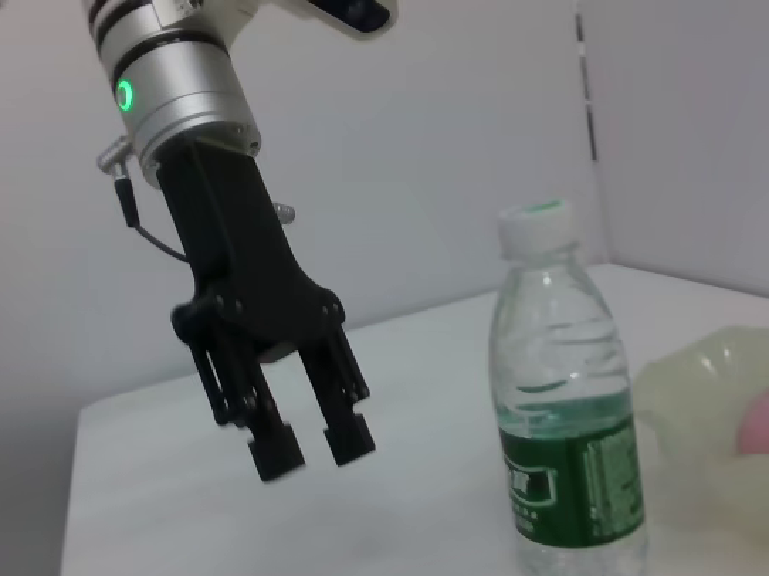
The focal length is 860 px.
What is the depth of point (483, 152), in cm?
94.0
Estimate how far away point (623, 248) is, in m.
0.962
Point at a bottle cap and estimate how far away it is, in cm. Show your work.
Position in the image: (537, 230)
Edge pixels: (500, 238), (573, 220)
Apparent size = √((573 − 500)² + (238 − 220)²) = 75 px
Actual size ≈ 3.0 cm
Distance from the camera = focal length × actual size / apparent size = 860 × 3.0 / 75 = 34.4 cm
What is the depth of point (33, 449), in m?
0.898
